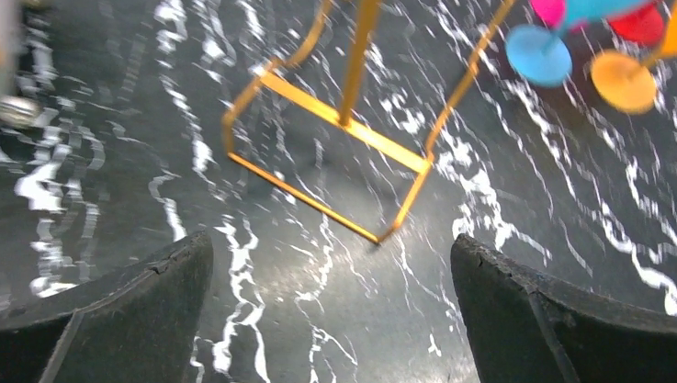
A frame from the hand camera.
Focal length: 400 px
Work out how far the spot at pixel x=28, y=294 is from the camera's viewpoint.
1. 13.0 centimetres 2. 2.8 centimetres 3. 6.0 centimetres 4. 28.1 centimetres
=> 4. 28.1 centimetres
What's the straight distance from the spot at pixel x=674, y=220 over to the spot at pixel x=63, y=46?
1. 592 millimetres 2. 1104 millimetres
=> 1. 592 millimetres
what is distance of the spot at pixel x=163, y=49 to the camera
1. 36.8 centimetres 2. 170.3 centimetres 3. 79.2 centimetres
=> 1. 36.8 centimetres
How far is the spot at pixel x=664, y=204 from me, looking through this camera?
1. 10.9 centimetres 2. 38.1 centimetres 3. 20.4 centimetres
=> 2. 38.1 centimetres
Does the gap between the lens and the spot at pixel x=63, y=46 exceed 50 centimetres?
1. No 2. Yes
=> 1. No
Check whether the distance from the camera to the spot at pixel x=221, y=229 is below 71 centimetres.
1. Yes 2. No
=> 1. Yes
